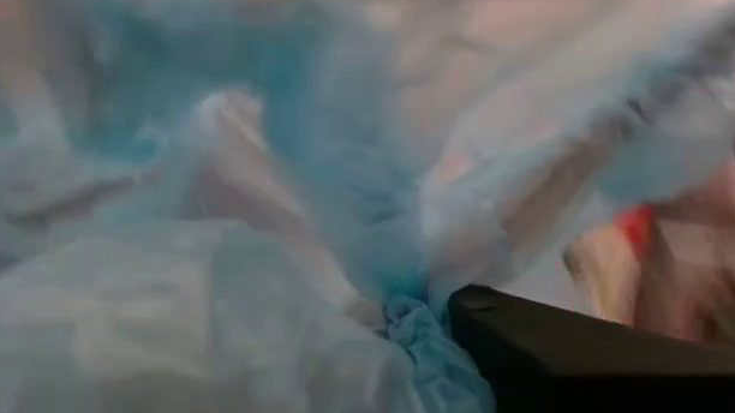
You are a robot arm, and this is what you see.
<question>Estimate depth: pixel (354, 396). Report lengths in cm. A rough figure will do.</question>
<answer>Estimated at 4 cm.</answer>
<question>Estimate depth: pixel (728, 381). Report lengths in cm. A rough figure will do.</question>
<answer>Estimated at 3 cm.</answer>
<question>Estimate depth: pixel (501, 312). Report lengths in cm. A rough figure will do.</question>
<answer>Estimated at 7 cm.</answer>
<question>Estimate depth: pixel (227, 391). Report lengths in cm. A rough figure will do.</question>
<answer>Estimated at 4 cm.</answer>
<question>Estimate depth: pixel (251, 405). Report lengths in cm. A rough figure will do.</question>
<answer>Estimated at 4 cm.</answer>
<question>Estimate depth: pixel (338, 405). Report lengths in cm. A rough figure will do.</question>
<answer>Estimated at 4 cm.</answer>
